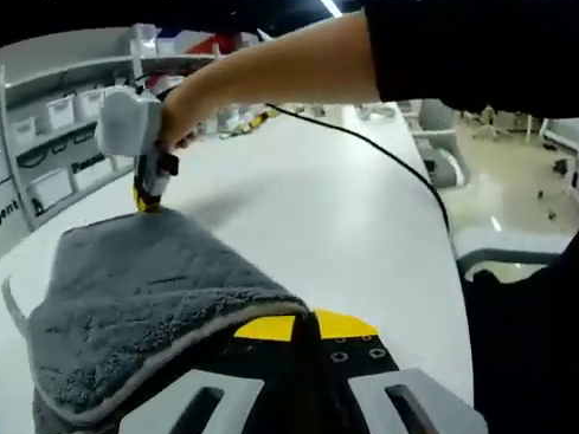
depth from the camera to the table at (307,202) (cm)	26.9
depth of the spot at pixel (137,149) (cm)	22.3
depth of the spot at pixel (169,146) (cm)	25.5
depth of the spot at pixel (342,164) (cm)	35.6
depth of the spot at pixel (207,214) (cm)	30.3
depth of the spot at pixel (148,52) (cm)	203.9
